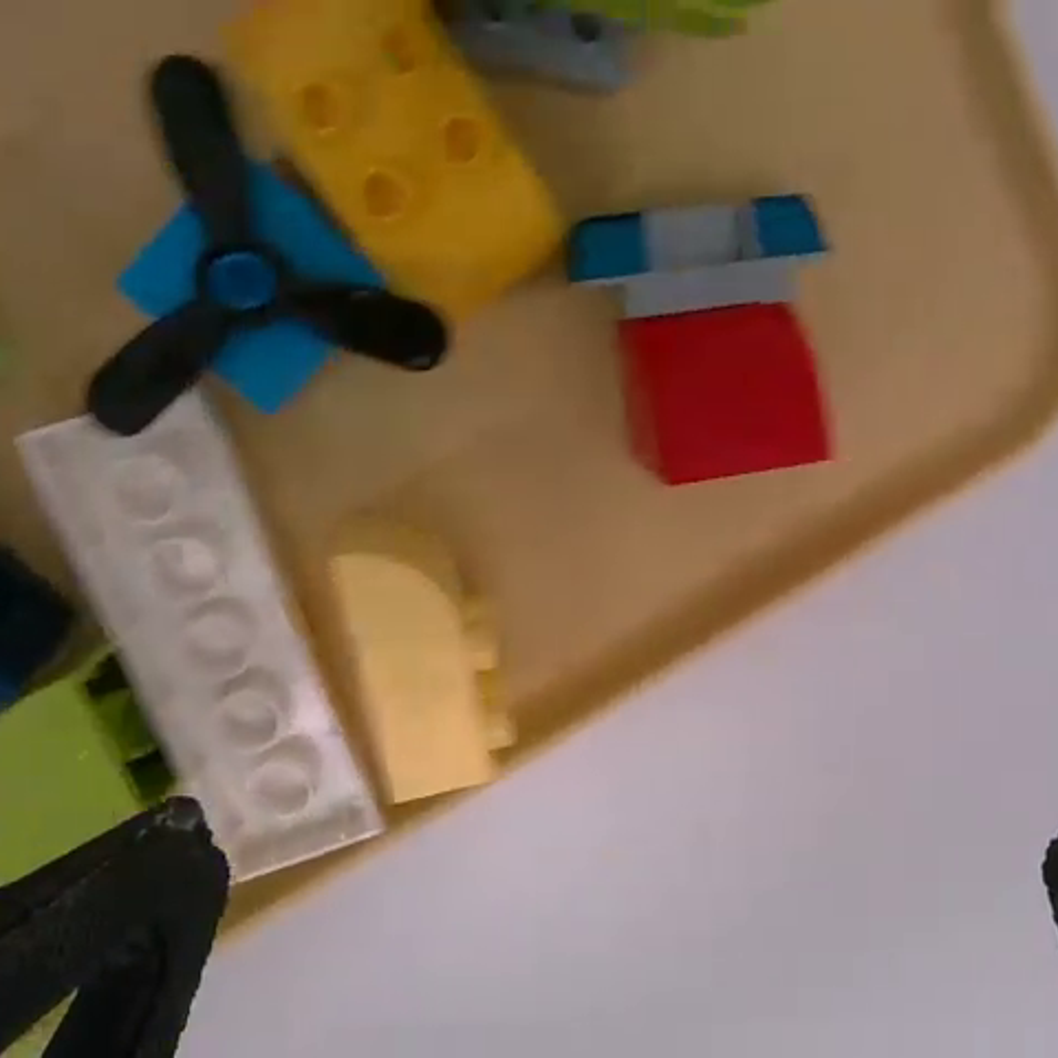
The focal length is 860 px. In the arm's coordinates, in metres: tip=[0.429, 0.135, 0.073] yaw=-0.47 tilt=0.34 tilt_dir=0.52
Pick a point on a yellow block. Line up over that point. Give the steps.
Yellow block: at (378, 111)
Going straight down, the gripper lands at: (543, 619)
Offset right in the image ≈ -0.027 m
Offset up in the image ≈ 0.096 m
Image right, in the arm's axes = (cos(yaw), sin(yaw)) = (cos(-0.47), sin(-0.47)) = (0.892, -0.453)
Image up, in the arm's axes = (-sin(yaw), cos(yaw)) = (0.453, 0.892)
Move = offset right × image right + offset up × image up = -0.027 × (0.892, -0.453) + 0.096 × (0.453, 0.892) = (0.019, 0.098) m
Goal = tip + move = (0.429, 0.135) + (0.019, 0.098) = (0.448, 0.233) m
Distance to move = √(0.019² + 0.098²) = 0.100 m
Lined up already (within 0.02 m)? 0.100 ≥ 0.02, so no
